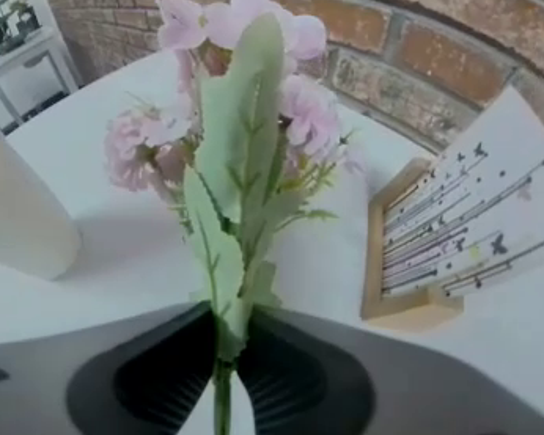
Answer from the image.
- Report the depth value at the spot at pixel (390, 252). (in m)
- 0.164 meters
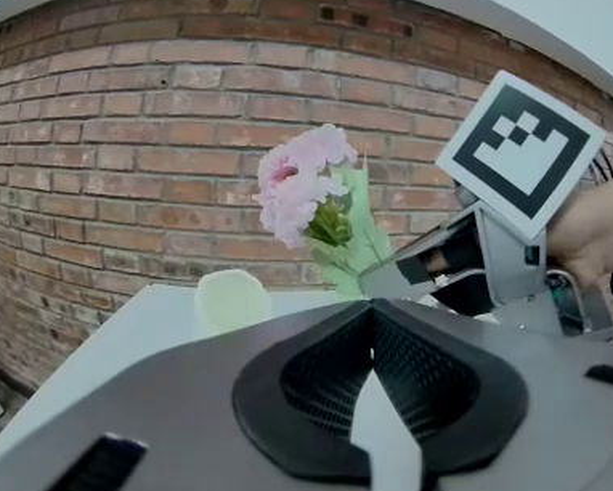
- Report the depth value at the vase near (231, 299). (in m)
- 0.180 meters
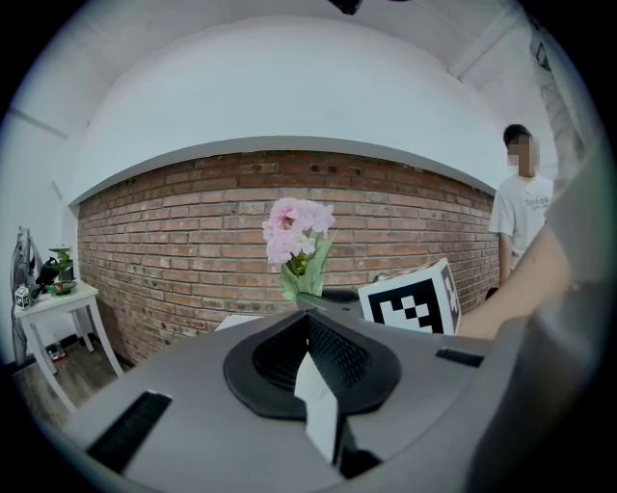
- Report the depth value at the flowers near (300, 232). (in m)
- 0.193 meters
